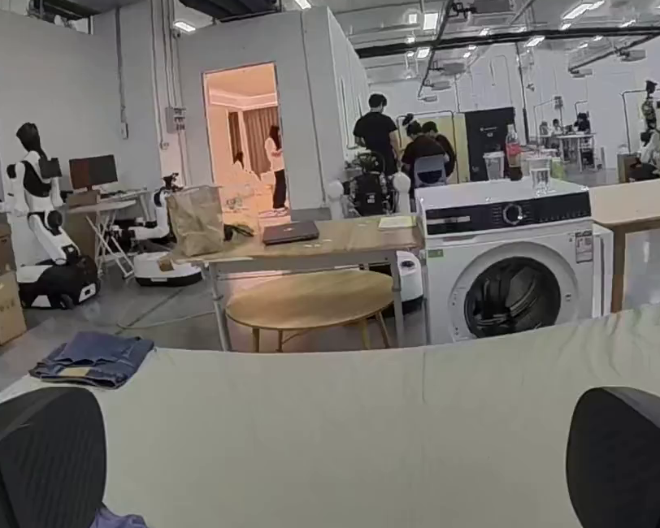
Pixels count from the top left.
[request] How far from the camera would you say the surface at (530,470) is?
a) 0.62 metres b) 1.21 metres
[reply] a)
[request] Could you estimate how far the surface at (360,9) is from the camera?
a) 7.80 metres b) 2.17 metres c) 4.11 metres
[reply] a)
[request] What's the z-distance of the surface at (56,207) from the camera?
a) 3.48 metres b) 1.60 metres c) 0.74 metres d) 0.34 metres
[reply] a)
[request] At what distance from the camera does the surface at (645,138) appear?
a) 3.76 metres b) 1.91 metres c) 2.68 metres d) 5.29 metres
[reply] d)
